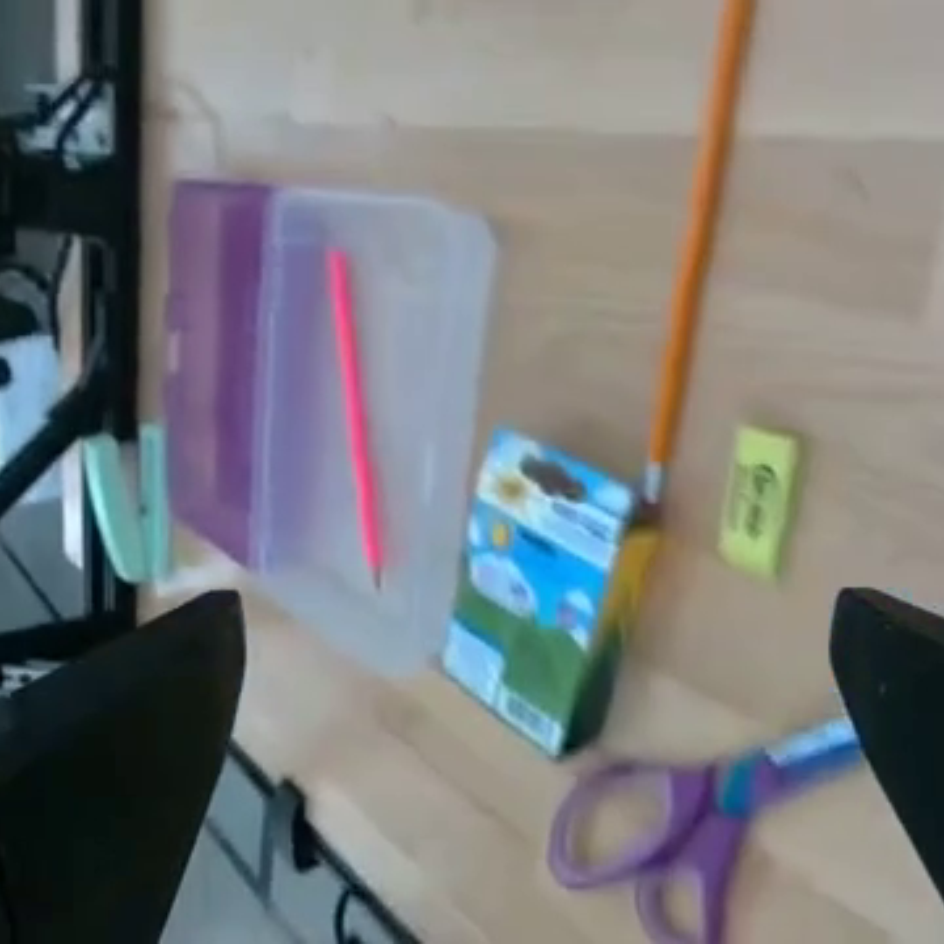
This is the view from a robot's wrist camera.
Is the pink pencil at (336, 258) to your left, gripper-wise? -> yep
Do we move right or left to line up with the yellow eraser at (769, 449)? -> right
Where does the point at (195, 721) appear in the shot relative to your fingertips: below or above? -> below
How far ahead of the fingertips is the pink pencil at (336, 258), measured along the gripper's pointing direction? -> 0.352 meters
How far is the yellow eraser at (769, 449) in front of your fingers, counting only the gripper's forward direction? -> 0.163 meters
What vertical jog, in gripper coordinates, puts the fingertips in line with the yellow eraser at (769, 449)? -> down: 0.031 meters
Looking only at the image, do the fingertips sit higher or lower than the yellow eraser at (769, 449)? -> lower
